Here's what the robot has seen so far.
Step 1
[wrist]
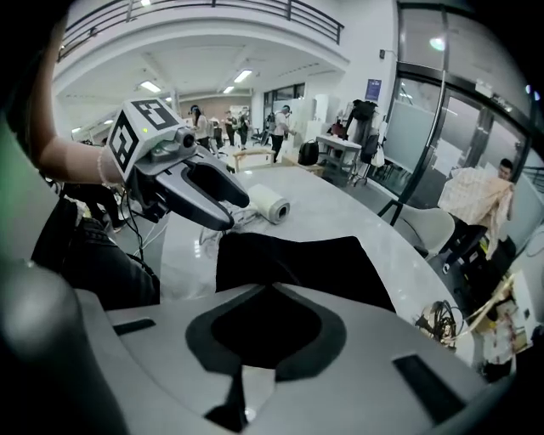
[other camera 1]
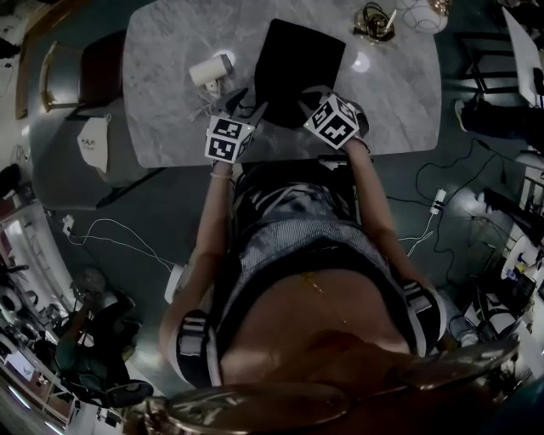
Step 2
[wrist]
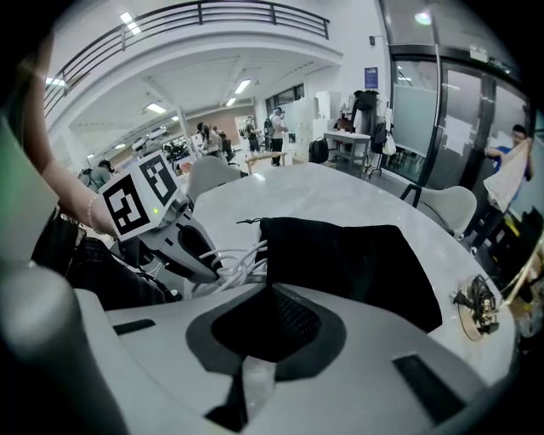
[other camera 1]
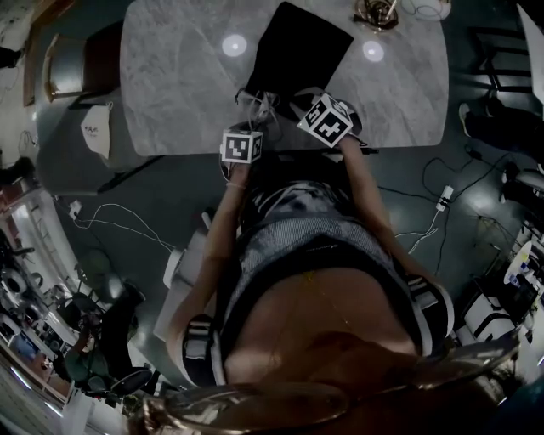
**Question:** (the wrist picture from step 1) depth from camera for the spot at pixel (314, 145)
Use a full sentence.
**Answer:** The spot at pixel (314, 145) has a depth from the camera of 1851 mm.

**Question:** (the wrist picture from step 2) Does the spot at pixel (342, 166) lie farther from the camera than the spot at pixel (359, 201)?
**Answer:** Yes

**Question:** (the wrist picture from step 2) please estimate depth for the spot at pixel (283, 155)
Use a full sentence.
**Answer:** Along the camera's viewing axis, the spot at pixel (283, 155) is 1138 mm out.

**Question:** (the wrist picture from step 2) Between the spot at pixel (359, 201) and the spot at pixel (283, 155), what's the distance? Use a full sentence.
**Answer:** The 3D distance between the spot at pixel (359, 201) and the spot at pixel (283, 155) comes to 976 mm.

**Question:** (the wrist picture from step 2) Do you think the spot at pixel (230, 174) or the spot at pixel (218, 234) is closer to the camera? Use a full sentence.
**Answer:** Looking at the spot at pixel (230, 174) and the spot at pixel (218, 234), what sits nearer the lens is the spot at pixel (218, 234).

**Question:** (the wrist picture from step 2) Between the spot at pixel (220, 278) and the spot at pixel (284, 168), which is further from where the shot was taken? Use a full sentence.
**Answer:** Between the spot at pixel (284, 168) and the spot at pixel (220, 278), the one lying at greater depth is the spot at pixel (284, 168).

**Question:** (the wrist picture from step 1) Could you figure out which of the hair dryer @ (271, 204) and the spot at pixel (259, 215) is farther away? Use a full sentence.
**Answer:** Seen from the camera, of the hair dryer @ (271, 204) and the spot at pixel (259, 215) the further one is the spot at pixel (259, 215).

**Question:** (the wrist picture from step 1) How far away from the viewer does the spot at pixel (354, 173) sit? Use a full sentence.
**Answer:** Along the camera's viewing axis, the spot at pixel (354, 173) is 2262 mm out.

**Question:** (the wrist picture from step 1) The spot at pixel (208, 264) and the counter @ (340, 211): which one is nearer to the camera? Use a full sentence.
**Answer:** Looking at the spot at pixel (208, 264) and the counter @ (340, 211), the camera sits closer to the spot at pixel (208, 264).

